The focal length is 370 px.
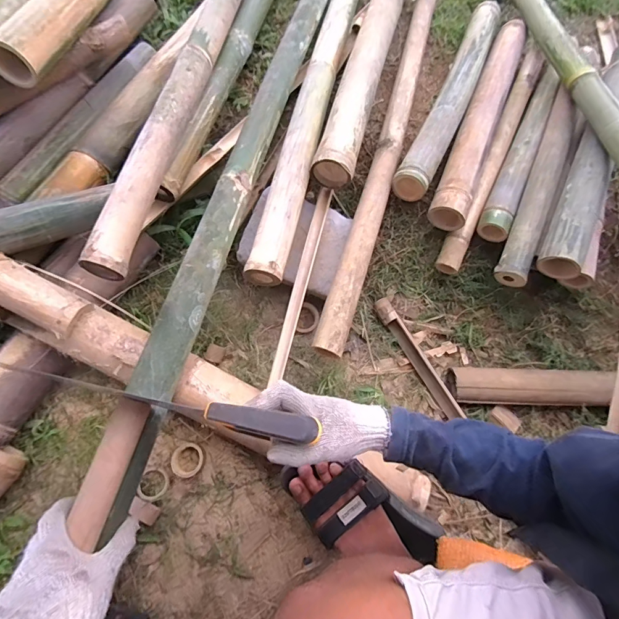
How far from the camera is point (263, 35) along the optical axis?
0.940m

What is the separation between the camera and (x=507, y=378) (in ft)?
2.297

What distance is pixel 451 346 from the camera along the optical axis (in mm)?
768

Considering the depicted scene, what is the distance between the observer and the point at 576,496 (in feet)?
1.024

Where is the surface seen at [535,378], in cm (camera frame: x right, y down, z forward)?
(42.9, 12.9, 69.6)

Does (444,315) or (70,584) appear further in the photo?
(444,315)

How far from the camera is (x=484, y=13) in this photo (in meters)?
0.868

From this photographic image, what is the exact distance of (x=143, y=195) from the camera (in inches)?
24.12

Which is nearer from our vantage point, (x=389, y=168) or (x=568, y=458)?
(x=568, y=458)

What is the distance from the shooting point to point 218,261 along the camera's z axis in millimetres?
605

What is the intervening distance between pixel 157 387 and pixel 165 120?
1.504 ft

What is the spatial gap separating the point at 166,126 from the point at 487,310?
71.6 cm

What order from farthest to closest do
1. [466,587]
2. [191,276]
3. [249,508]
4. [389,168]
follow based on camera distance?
[389,168]
[249,508]
[191,276]
[466,587]

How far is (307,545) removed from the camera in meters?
0.654

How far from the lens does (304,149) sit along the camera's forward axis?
2.283 feet

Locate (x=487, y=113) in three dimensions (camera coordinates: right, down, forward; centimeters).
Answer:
(38.0, -41.8, 75.4)

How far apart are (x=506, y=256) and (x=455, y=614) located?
58.6cm

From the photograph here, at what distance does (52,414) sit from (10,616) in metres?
0.362

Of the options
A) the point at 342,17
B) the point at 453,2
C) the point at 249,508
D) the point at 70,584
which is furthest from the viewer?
the point at 453,2

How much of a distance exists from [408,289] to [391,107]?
411 mm

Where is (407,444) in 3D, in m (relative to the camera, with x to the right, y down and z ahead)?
(0.112, 0.151, 0.425)

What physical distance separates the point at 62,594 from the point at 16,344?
1.375 feet

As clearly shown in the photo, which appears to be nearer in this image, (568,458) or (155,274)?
(568,458)
